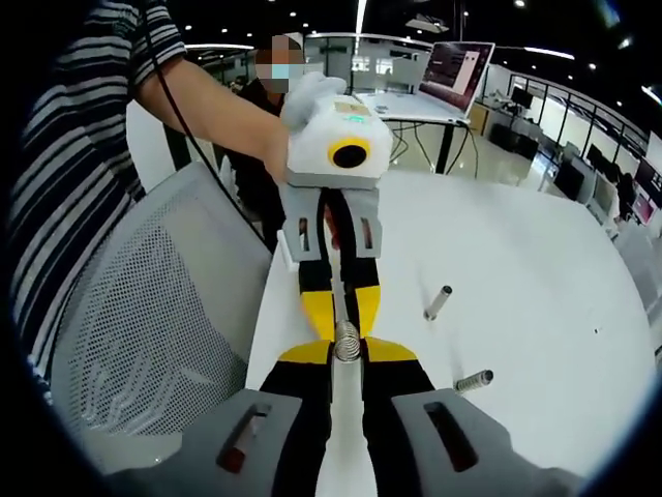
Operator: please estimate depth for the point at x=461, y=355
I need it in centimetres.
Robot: Measured from the camera, the point at x=461, y=355 is 19.9 cm away.
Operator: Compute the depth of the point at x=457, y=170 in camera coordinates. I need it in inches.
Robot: The camera sees the point at x=457, y=170 at a depth of 93.7 in.
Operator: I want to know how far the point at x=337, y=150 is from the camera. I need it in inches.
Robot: The camera is separated from the point at x=337, y=150 by 4.7 in.
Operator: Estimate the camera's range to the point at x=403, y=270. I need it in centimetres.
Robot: The camera sees the point at x=403, y=270 at a depth of 29.1 cm.
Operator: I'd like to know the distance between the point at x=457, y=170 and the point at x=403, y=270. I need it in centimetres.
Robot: Measured in 3D, the distance from the point at x=457, y=170 to the point at x=403, y=270 is 270.2 cm.
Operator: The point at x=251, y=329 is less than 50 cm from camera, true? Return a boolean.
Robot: true
